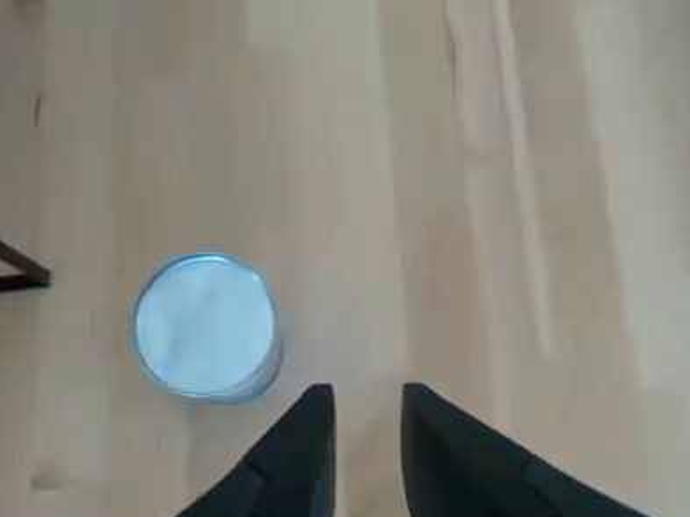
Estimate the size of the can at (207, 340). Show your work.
Physical span ~ 7.1 cm
Opposite edges: (190, 255), (220, 402)
Span in the image = sqrt((220 - 190)**2 + (402 - 255)**2) = 150 px
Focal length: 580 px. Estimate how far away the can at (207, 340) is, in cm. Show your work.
Distance from the camera = focal length * physical span / span in the image = 580 * 7.1 / 150 = 27.5 cm
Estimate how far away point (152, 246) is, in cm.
37.3
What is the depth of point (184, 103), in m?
0.394
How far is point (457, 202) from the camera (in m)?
0.379
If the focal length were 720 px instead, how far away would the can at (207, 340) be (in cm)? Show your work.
Distance from the camera = focal length * physical span / span in the image = 720 * 7.1 / 150 = 34.1 cm
